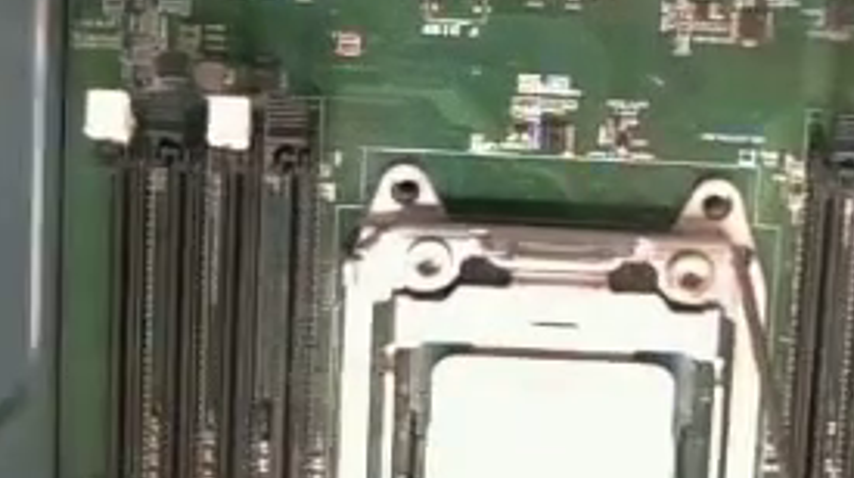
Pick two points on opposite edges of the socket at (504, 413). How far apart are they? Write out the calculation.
Actual span ≈ 7.9 cm
Edges: (341, 408), (763, 422)
Span in pixels = sqrt((763 - 341)^2 + (422 - 408)^2) = 422 px
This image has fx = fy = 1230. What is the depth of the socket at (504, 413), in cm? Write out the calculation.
Distance from the camera = focal length * actual span / span in pixels = 1230 * 7.9 / 422 = 23.0 cm
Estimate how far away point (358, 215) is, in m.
0.228
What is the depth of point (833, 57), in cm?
22.4
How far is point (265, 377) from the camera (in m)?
0.229
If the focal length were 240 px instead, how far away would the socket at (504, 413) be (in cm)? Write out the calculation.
Distance from the camera = focal length * actual span / span in pixels = 240 * 7.9 / 422 = 4.5 cm
